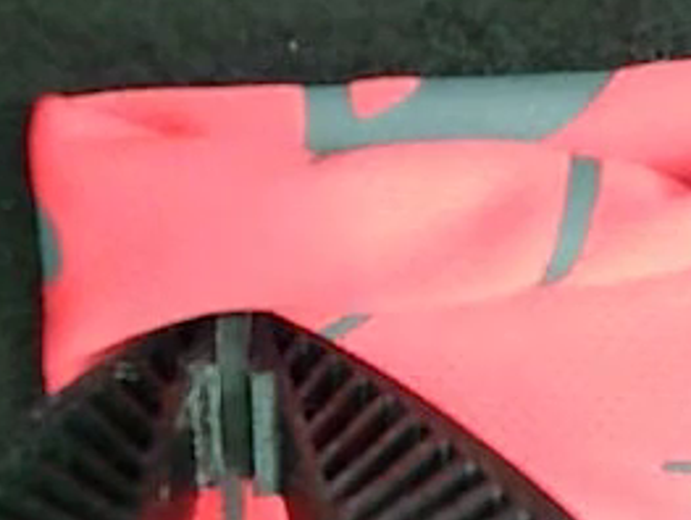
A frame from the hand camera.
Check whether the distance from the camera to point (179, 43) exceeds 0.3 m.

no

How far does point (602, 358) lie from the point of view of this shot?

about 0.140 m

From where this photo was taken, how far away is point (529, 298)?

about 0.136 m

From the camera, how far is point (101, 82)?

about 0.119 m

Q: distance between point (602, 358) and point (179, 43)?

about 0.061 m

